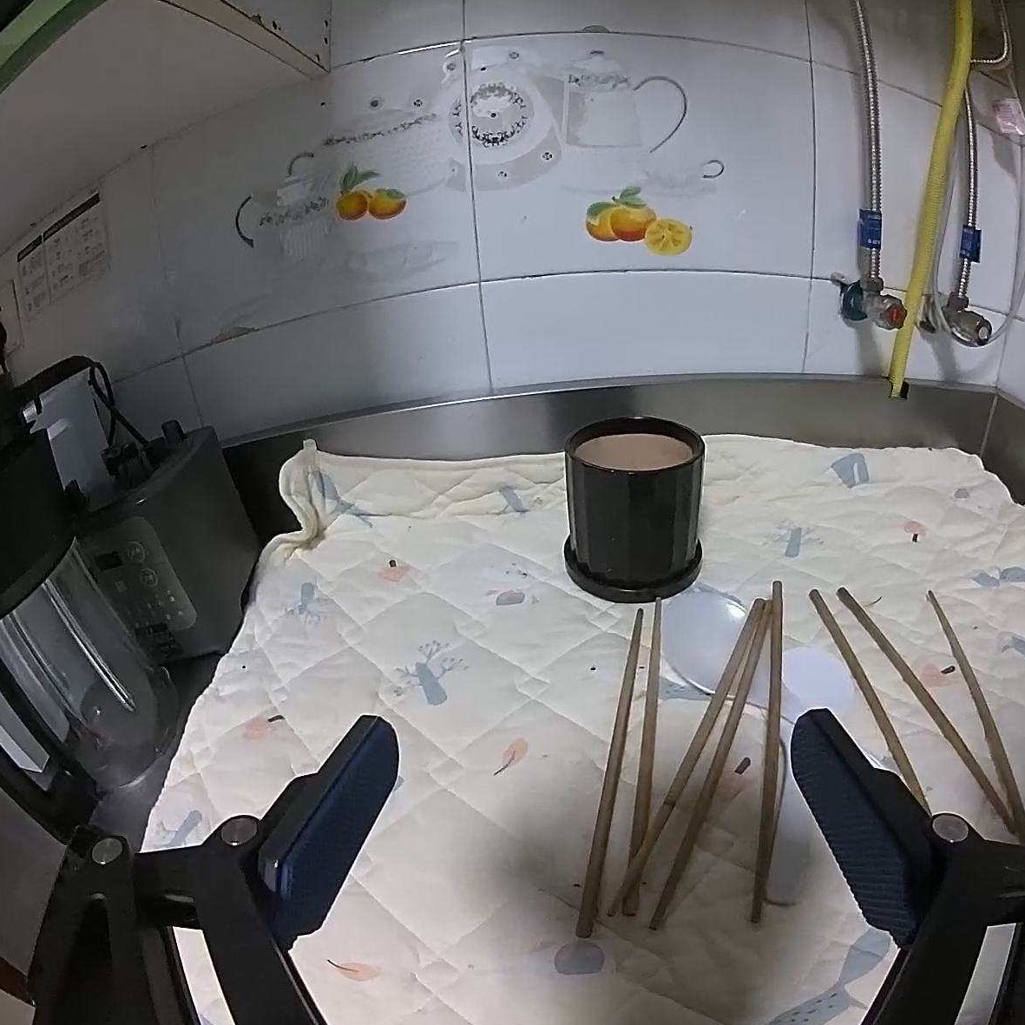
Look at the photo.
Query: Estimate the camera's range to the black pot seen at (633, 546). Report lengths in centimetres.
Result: 38.4 cm.
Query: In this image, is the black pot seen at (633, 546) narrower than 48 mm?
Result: No.
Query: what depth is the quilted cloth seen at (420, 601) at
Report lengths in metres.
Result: 0.417 m.
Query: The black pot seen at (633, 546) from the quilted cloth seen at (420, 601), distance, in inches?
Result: 7.0 in.
